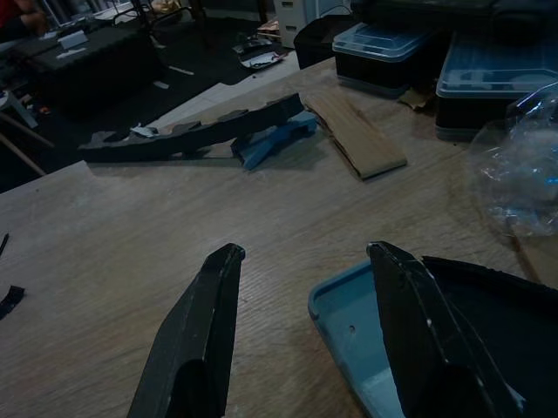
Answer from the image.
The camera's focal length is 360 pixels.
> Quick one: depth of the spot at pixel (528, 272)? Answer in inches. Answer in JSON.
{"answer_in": 7.8}
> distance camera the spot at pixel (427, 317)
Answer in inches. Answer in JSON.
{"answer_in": 2.8}
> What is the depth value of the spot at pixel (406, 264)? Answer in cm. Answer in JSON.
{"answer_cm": 8.8}
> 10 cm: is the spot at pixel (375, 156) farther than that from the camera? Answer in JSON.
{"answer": true}
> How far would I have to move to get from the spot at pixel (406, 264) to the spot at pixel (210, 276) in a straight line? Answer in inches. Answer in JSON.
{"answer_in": 1.9}
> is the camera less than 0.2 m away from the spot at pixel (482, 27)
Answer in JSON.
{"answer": false}
